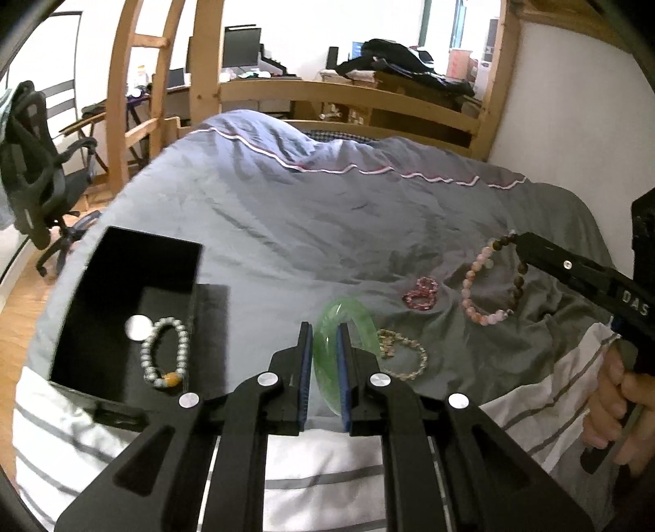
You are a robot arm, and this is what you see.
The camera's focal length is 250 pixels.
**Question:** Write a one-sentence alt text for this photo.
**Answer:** A robot gripper's view of a bed with jewellery and an open black box on it, with a desk and office chair in the background.

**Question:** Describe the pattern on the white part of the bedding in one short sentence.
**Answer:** The white part of the bedding has dark grey stripes.

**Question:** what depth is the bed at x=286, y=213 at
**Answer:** 0.371 meters

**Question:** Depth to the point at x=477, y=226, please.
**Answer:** 0.408 meters

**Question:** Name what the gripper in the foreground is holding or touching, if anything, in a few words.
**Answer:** A translucent green bangle

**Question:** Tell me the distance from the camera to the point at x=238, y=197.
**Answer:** 0.356 meters

